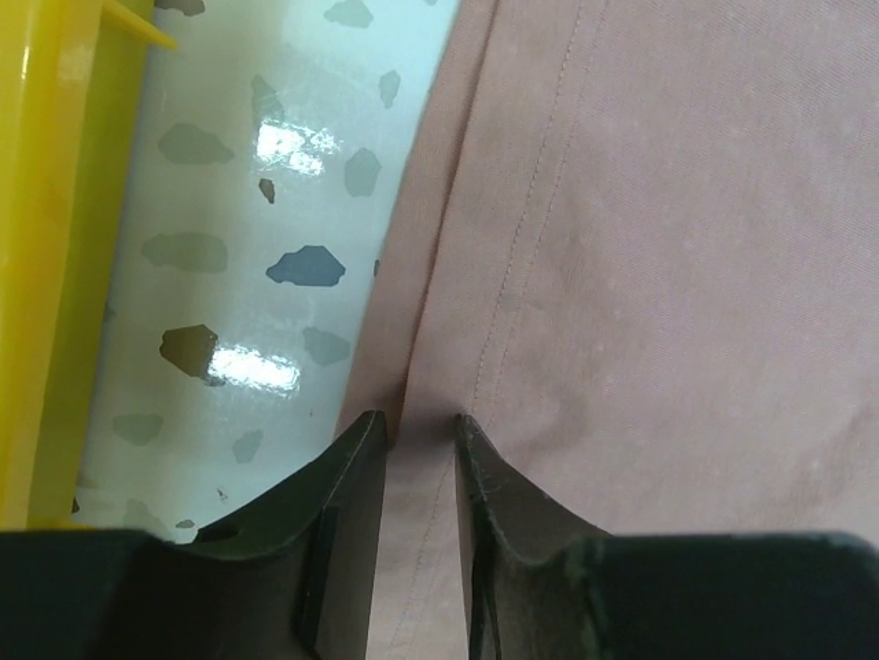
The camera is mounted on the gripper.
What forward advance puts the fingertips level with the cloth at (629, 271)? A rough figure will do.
3 cm
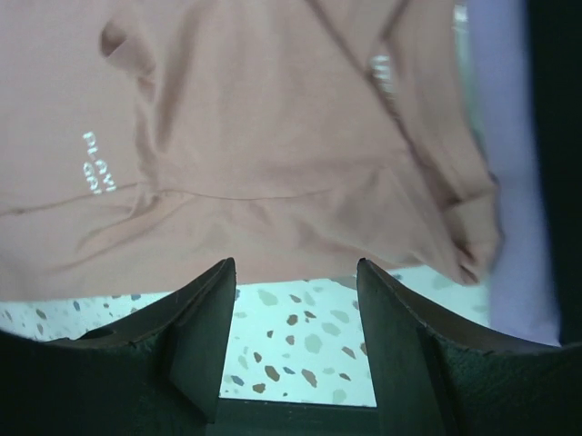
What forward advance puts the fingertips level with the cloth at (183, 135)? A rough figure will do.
16 cm
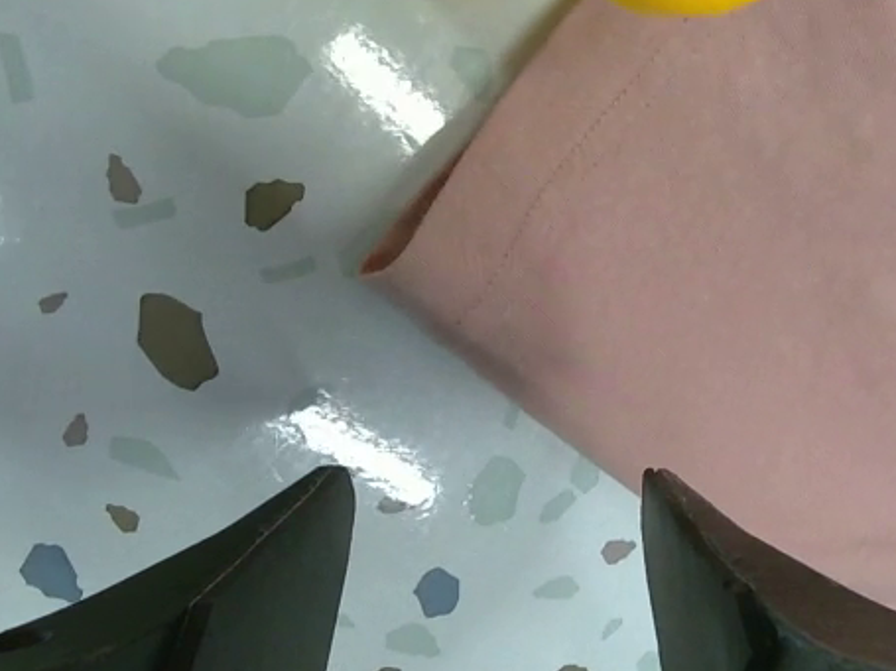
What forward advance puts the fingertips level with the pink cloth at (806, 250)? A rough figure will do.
8 cm
